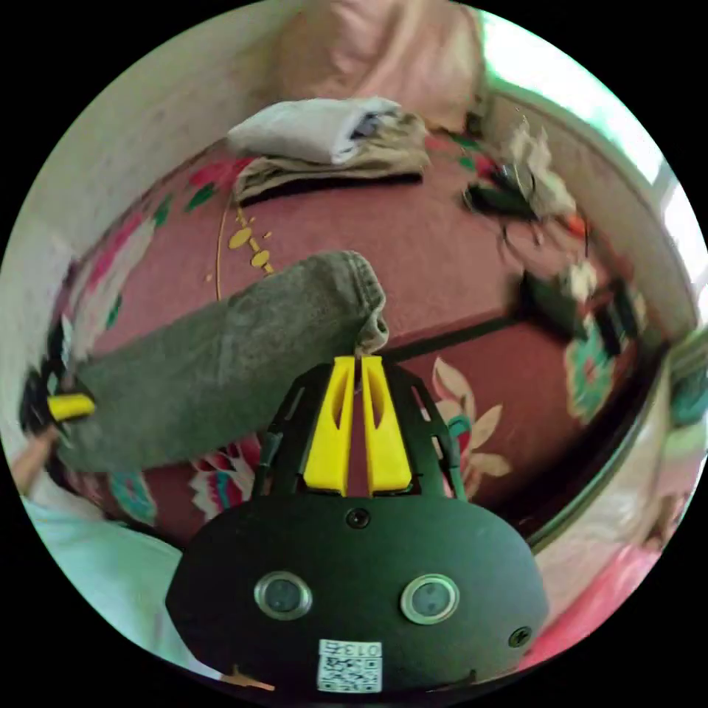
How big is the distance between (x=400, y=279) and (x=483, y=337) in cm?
18.6

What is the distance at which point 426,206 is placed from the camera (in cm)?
41.7

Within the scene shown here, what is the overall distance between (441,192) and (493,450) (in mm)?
631

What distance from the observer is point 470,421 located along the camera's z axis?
0.29 metres

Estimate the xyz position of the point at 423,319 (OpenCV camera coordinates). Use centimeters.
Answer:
(11.8, -6.9, 34.1)

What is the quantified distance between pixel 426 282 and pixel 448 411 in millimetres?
236

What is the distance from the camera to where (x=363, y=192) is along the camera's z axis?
445 mm

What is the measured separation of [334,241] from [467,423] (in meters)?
0.43

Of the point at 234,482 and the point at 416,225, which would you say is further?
the point at 416,225

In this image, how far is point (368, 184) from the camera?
45.6 centimetres

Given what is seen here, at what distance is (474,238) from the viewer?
15.05 inches

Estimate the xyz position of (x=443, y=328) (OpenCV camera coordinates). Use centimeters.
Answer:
(15.2, -5.4, 33.5)

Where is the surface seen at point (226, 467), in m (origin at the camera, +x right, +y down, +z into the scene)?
(-0.229, 0.189, 0.295)

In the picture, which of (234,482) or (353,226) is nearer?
(234,482)

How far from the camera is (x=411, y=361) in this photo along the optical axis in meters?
0.32

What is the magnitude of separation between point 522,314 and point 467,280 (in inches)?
5.41

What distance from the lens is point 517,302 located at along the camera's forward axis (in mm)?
337

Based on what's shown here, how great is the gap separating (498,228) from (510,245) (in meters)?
0.06

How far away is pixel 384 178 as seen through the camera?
442 mm

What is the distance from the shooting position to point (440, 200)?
16.63 inches

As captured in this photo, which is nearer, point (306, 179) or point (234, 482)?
point (234, 482)
